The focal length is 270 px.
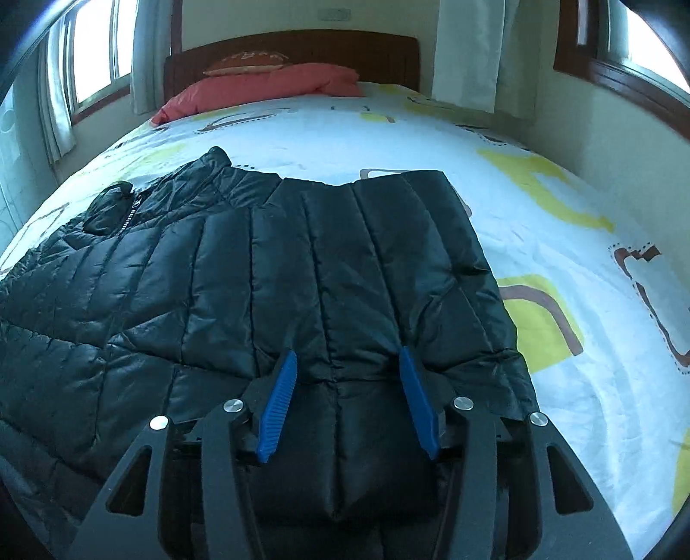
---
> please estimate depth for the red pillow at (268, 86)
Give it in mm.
about 756 millimeters
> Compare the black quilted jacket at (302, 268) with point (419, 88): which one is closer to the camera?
the black quilted jacket at (302, 268)
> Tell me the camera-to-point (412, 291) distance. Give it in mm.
about 136 millimeters
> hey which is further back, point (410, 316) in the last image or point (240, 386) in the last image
point (410, 316) in the last image
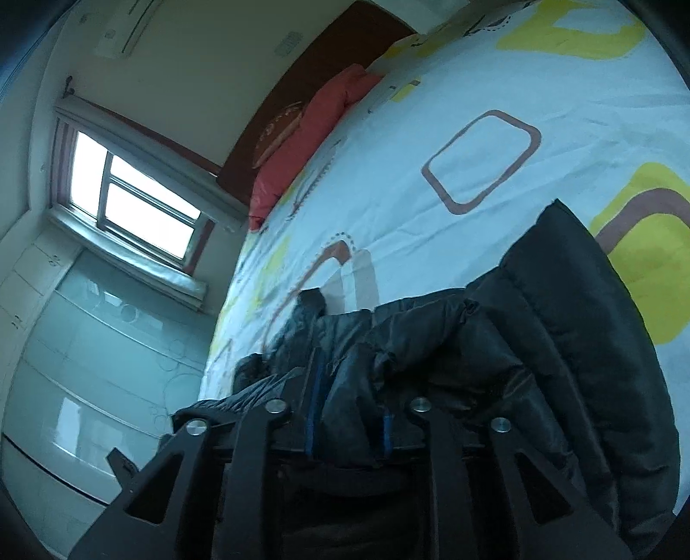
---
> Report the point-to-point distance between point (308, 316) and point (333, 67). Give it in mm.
about 1406 millimeters
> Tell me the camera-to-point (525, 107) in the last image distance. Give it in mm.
about 147 millimeters
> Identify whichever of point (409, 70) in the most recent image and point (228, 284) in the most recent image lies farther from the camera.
point (228, 284) in the most recent image
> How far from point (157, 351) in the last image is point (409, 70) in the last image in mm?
about 2409 millimeters
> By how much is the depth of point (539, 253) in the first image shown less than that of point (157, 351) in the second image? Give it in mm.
1563 millimeters
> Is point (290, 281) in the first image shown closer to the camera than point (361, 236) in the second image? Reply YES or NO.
YES
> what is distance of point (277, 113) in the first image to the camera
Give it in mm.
about 556 millimeters
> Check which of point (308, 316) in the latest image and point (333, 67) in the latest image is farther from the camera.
point (333, 67) in the latest image
